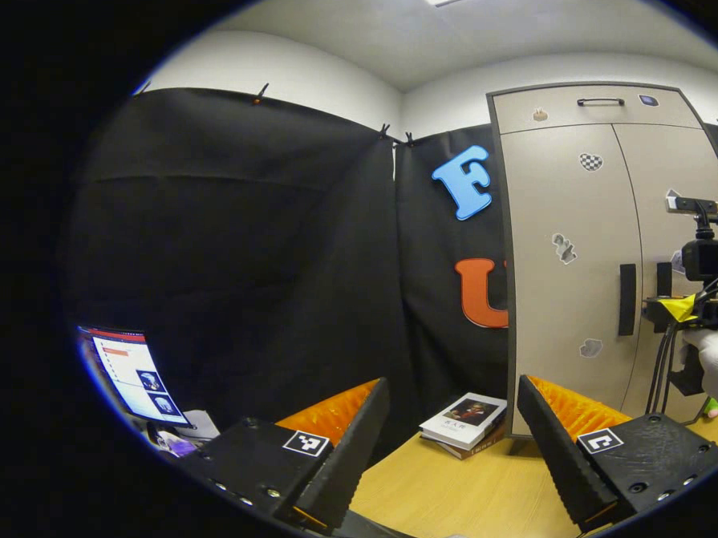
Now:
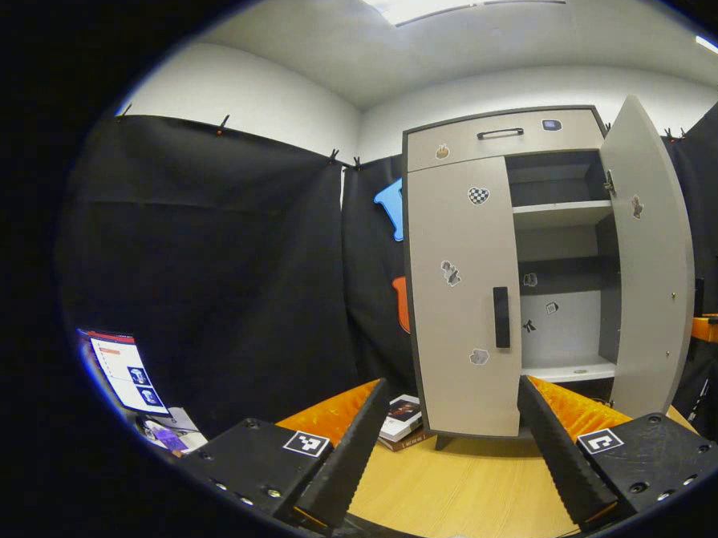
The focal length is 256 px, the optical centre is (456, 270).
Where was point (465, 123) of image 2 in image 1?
[559, 90]
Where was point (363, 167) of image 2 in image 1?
[416, 143]
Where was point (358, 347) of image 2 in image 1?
[412, 341]
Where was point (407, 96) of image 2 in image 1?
[452, 77]
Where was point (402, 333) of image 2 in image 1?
[468, 324]
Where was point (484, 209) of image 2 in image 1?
[599, 177]
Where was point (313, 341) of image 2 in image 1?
[363, 333]
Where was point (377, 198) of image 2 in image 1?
[435, 174]
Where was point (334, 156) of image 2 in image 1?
[384, 131]
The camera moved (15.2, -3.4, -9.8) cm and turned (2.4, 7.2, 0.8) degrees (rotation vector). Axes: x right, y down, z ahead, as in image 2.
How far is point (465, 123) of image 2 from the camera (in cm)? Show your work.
Same point in image 1: (559, 90)
Lens distortion: too large to triangulate
Estimated depth ≈ 55.8 cm
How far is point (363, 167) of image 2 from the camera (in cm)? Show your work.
Same point in image 1: (416, 143)
Lens distortion: too large to triangulate
Estimated depth ≈ 118.7 cm
